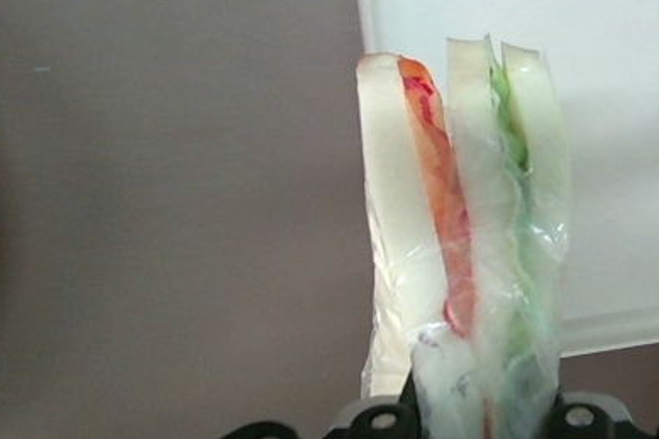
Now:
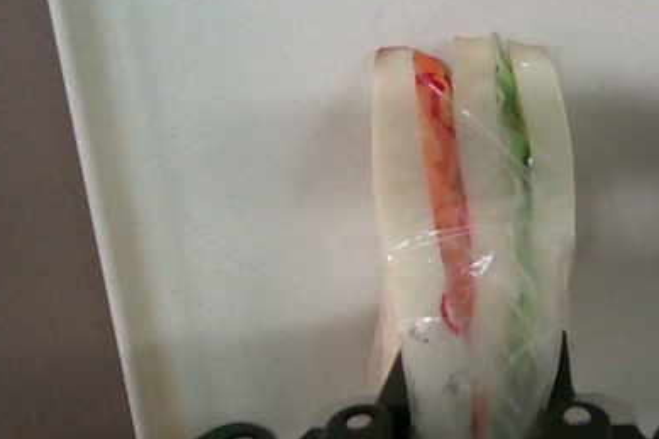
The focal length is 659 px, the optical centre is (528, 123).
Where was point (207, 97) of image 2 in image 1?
hidden
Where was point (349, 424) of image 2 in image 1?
on the gripper
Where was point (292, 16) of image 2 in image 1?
hidden
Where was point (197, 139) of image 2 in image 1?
hidden
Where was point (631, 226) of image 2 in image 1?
[645, 156]
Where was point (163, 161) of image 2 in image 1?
hidden
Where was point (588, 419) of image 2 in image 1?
on the gripper
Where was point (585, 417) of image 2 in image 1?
on the gripper
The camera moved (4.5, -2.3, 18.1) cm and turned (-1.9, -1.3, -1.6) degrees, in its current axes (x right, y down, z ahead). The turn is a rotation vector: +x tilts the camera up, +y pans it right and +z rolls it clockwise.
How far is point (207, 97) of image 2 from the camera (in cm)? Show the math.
In image 1: hidden, so can't triangulate
Depth ≈ 18.5 cm
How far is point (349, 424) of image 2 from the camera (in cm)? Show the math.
In image 1: it moves with the camera, so can't triangulate
Depth ≈ 11.3 cm
